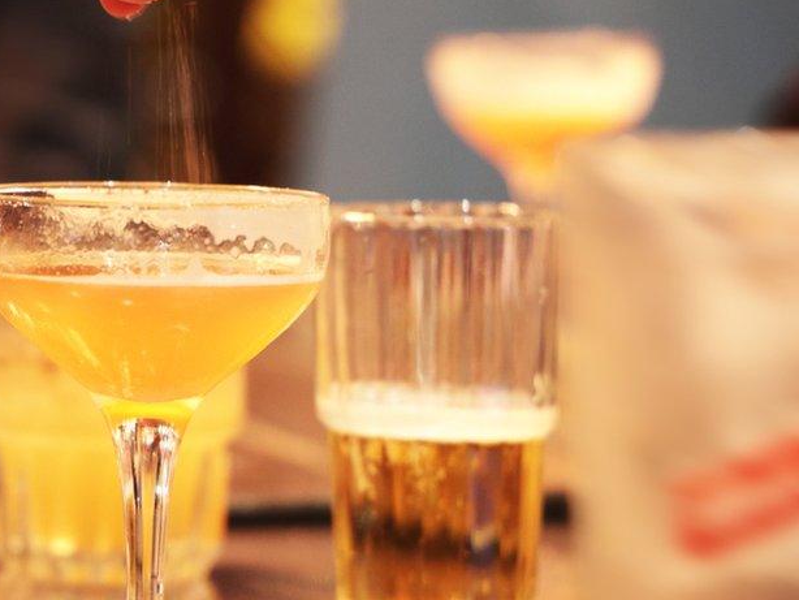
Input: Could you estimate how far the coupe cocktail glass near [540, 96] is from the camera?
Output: approximately 1241 mm
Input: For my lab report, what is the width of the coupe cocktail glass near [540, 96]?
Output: approximately 102 mm
